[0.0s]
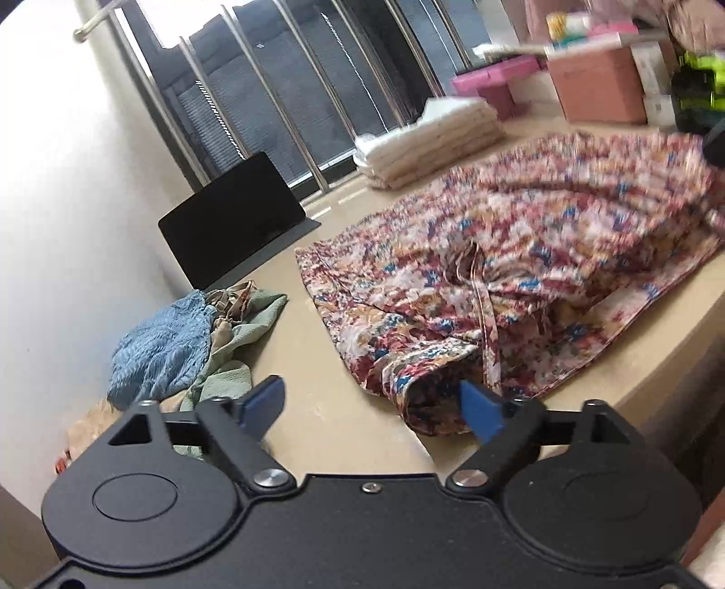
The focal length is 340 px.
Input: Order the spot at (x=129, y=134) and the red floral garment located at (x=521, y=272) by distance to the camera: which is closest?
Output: The red floral garment located at (x=521, y=272).
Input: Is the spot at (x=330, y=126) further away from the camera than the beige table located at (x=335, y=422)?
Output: yes
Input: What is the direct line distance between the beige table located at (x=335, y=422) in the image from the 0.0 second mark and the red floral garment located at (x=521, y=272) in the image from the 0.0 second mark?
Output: About 144 mm apart.
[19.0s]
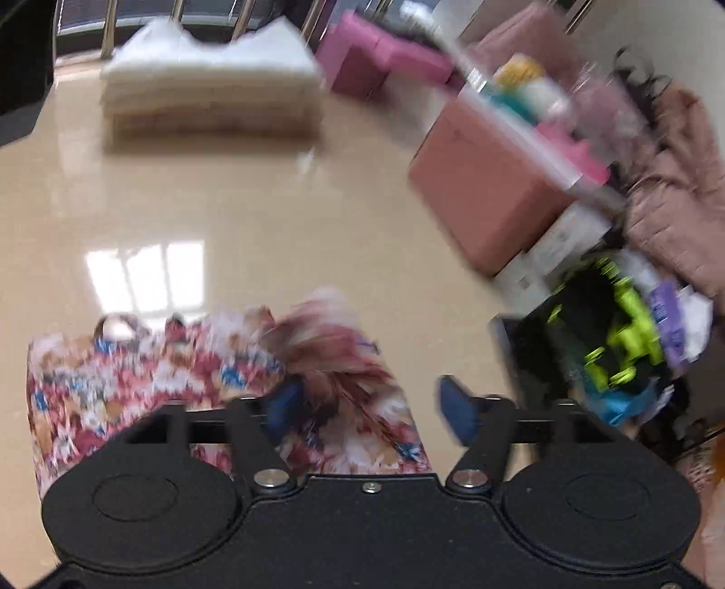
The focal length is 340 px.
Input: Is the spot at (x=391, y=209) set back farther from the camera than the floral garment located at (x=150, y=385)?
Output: yes
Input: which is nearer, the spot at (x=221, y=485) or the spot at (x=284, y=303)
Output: The spot at (x=221, y=485), by the look of it.
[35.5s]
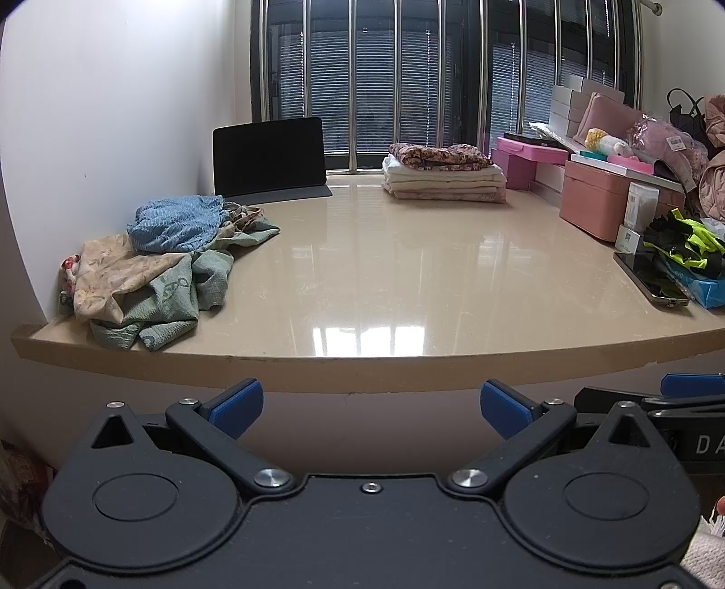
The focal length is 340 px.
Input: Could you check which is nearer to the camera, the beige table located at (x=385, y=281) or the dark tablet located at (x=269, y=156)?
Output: That would be the beige table.
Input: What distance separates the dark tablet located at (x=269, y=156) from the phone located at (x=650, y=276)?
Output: Looks like 842 mm.
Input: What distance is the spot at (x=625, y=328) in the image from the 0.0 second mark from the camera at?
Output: About 141 mm from the camera.
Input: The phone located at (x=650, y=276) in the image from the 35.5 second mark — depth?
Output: The depth is 376 mm.
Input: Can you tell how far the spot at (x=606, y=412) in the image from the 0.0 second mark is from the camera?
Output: Somewhere near 78 mm.
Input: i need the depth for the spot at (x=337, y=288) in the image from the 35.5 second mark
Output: I'd estimate 367 mm.
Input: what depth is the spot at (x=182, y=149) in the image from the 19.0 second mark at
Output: 281 mm.
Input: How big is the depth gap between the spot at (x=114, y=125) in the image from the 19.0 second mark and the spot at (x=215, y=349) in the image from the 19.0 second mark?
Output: 93 mm, approximately.
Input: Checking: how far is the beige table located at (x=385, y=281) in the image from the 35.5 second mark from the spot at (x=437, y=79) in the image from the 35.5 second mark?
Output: Somewhere around 768 mm.
